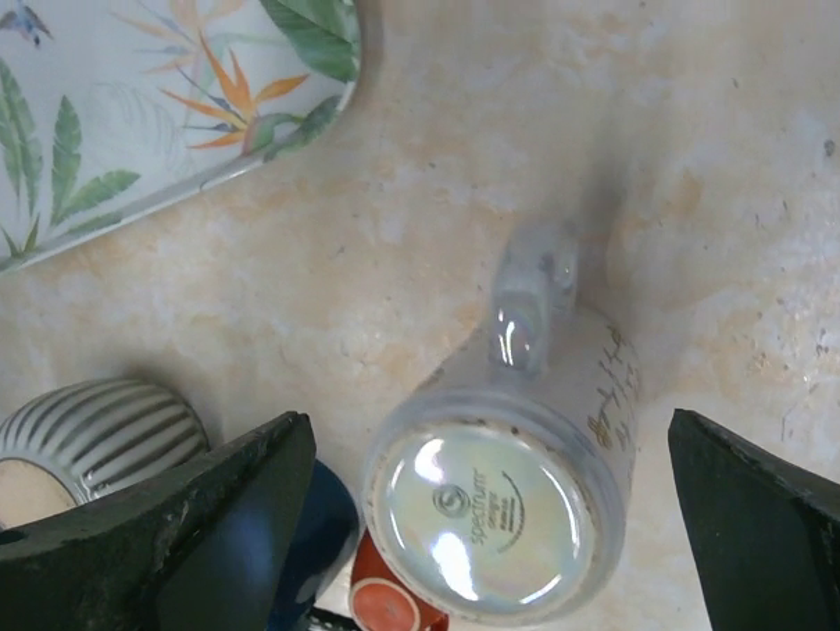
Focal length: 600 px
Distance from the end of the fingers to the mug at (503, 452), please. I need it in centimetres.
Estimated at 2.7 centimetres.
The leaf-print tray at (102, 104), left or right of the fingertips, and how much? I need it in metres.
Estimate: 0.202 metres left.
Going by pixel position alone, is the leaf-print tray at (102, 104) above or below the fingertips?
In the picture, the leaf-print tray at (102, 104) is above the fingertips.
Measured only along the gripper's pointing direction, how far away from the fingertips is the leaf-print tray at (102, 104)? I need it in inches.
Something like 8.1 inches.
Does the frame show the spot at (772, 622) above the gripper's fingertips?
No.
